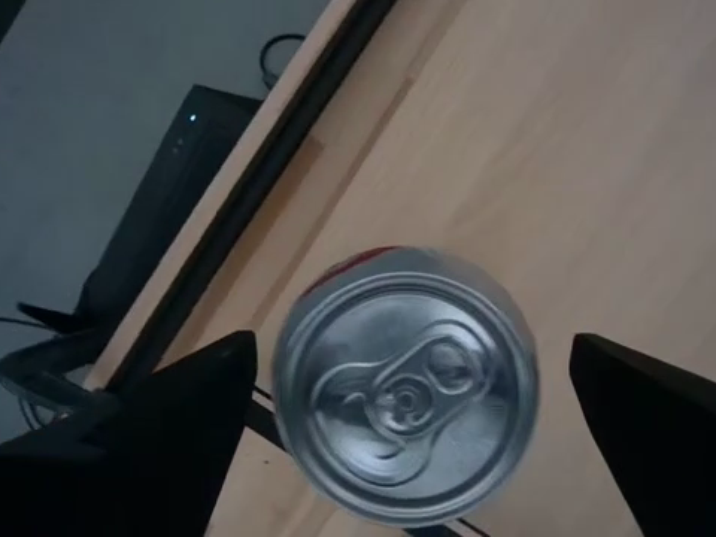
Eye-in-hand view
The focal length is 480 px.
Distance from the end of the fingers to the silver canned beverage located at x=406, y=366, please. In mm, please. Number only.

13

